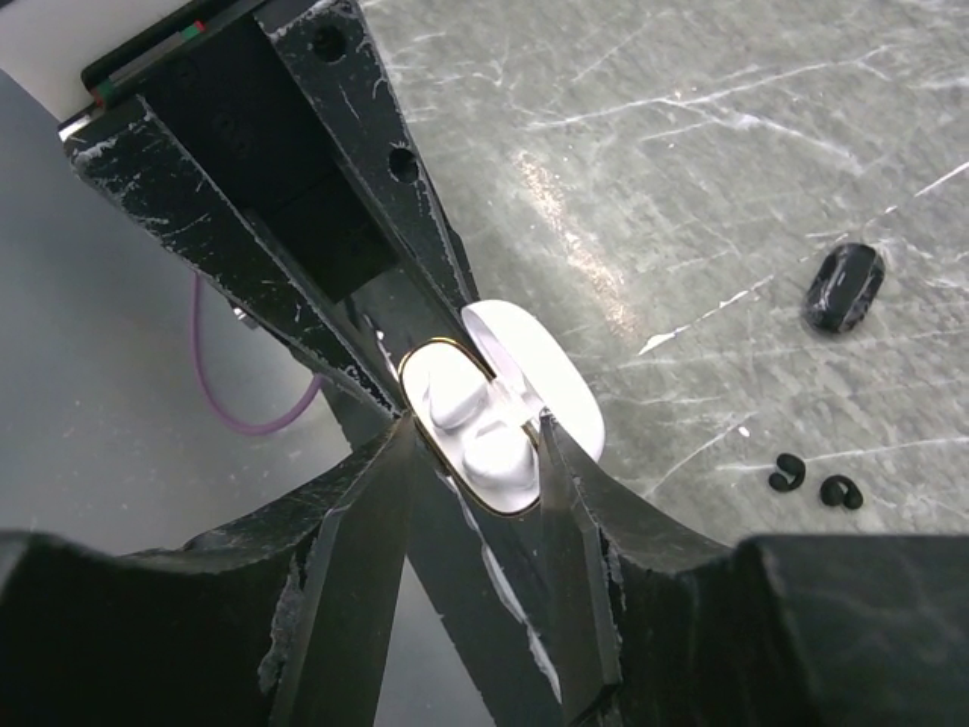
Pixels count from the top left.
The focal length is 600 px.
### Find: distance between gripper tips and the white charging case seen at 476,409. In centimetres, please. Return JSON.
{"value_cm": 1.0}

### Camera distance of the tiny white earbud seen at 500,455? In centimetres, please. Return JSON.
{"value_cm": 15.4}

